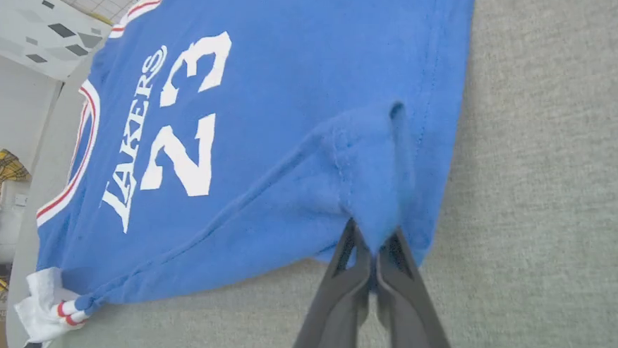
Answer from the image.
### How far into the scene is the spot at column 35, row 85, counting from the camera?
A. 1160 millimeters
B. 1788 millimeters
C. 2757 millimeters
B

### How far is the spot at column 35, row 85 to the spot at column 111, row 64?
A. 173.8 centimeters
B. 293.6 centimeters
A

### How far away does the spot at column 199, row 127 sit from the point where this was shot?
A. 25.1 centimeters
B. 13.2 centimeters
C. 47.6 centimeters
A

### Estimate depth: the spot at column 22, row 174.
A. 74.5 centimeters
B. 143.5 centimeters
B

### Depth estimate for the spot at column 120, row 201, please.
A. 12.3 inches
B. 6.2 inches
A

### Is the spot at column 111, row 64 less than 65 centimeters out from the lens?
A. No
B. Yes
B

